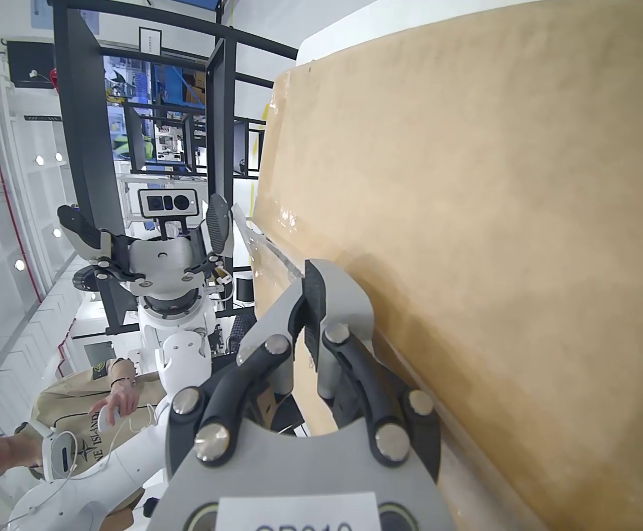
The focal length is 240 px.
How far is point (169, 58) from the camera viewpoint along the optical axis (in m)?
0.735

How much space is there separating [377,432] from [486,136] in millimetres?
85

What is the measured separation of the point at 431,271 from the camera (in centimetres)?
8.5

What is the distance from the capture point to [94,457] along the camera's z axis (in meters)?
0.713

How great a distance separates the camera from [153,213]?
27.8cm

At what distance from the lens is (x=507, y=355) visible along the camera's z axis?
2.58 inches

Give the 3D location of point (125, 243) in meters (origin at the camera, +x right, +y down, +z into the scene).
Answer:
(-0.179, -0.019, 0.225)

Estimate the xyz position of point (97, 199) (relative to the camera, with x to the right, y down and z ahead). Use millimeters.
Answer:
(-552, -164, 596)

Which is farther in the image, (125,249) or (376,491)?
(125,249)

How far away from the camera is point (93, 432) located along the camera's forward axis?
2.373 ft

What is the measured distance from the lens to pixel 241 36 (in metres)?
0.549

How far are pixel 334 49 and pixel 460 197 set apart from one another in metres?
0.441

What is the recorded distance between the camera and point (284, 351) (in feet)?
0.257

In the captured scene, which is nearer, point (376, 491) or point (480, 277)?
point (376, 491)

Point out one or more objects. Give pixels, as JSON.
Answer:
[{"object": "clear tape strip", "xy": [265, 250]}]

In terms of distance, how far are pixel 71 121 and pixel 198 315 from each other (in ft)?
1.797

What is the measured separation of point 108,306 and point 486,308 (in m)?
0.847

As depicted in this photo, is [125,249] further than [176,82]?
No
